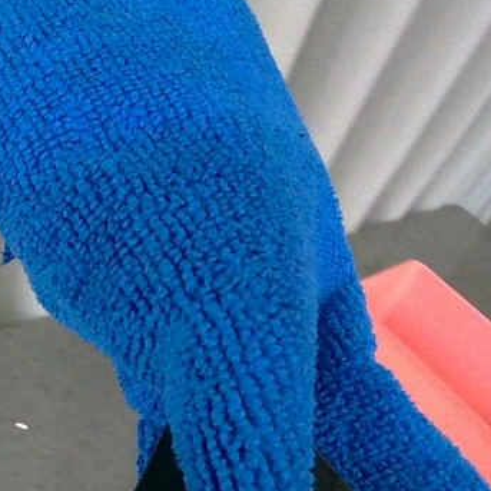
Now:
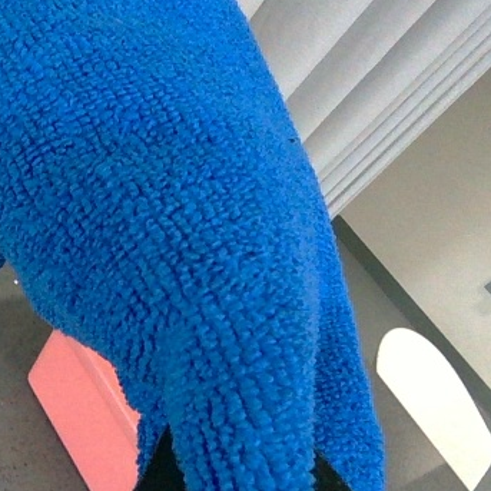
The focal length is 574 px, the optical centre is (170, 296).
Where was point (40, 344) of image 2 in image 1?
hidden
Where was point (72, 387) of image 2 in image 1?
hidden
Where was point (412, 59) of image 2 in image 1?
out of view
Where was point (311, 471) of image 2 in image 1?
on the gripper
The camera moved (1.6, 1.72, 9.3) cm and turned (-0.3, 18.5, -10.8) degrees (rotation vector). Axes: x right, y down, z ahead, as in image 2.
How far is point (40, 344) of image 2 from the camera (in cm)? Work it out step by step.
In image 1: hidden, so can't triangulate
Depth ≈ 59.0 cm
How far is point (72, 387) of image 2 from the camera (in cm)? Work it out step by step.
In image 1: hidden, so can't triangulate
Depth ≈ 49.8 cm
